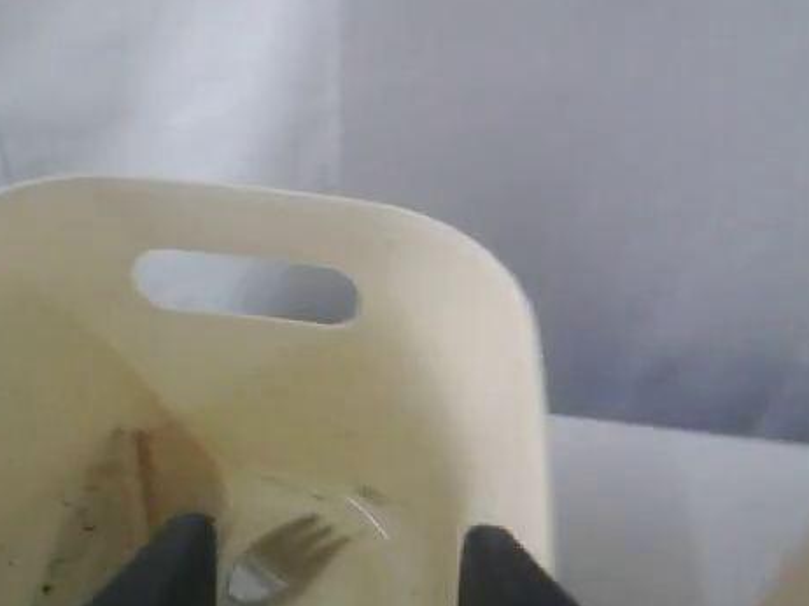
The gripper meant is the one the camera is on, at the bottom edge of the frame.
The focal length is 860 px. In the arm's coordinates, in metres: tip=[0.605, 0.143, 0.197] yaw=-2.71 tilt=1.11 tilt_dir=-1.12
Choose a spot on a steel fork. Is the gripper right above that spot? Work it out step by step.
Steel fork: at (288, 559)
Spot straight below the gripper: below the picture
Error right in the picture ≈ -0.024 m
Error up in the picture ≈ 0.121 m
Picture right, in the arm's axes = (cos(yaw), sin(yaw)) = (cos(-2.71), sin(-2.71)) = (-0.908, -0.418)
Picture up, in the arm's axes = (-sin(yaw), cos(yaw)) = (0.418, -0.908)
Move = error right * picture right + error up * picture up = -0.024 * (-0.908, -0.418) + 0.121 * (0.418, -0.908) = (0.072, -0.100) m
Target = tip + move = (0.605, 0.143) + (0.072, -0.100) = (0.677, 0.043) m
Distance to move = sqrt(0.072^2 + (-0.100)^2) = 0.123 m
Lined up (within 0.02 m)? 0.123 >= 0.02, so no
